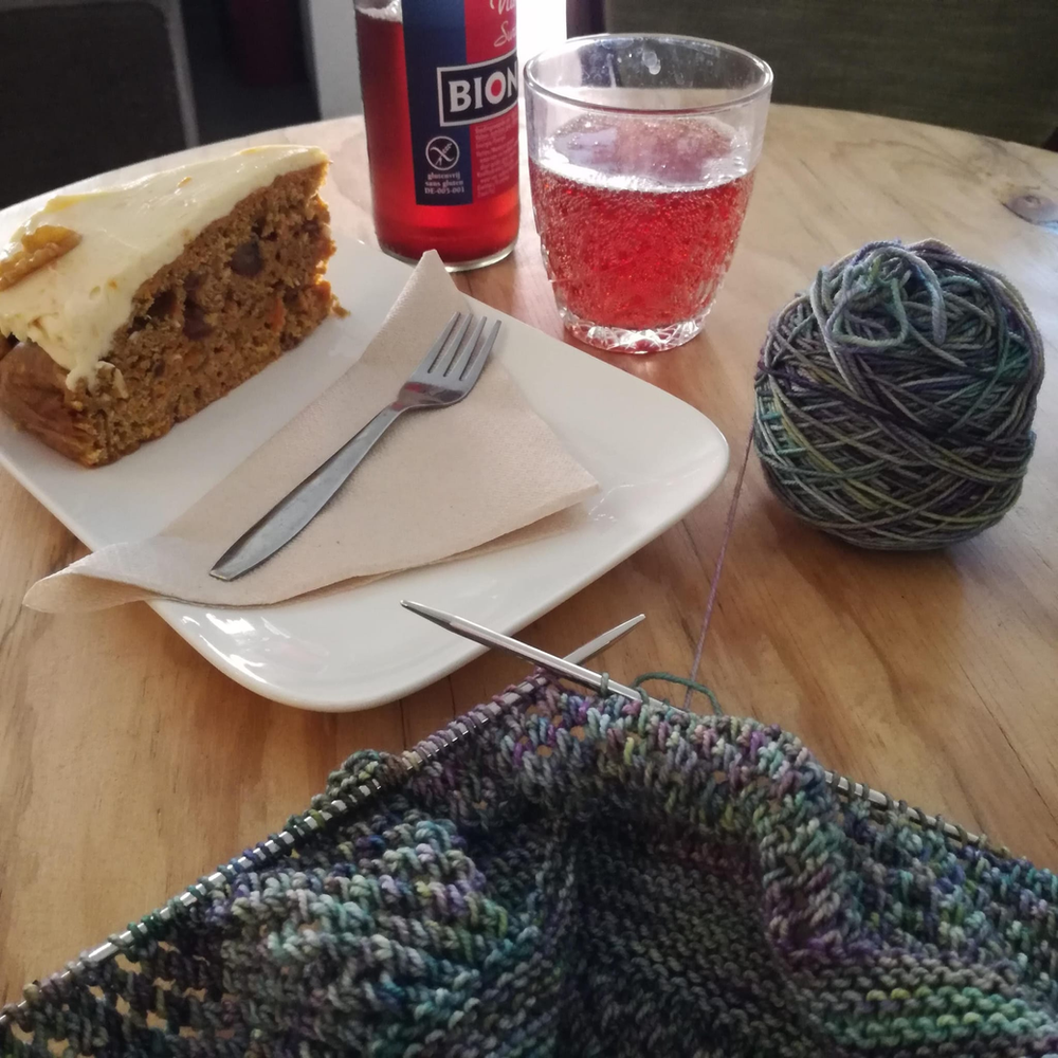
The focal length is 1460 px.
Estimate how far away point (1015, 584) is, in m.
0.378
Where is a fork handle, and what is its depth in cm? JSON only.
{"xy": [303, 500], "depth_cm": 38.7}
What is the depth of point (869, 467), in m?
0.359
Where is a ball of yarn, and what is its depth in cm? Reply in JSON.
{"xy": [899, 397], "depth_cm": 35.1}
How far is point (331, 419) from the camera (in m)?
0.421
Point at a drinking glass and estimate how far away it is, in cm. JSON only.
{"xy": [642, 180], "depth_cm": 43.5}
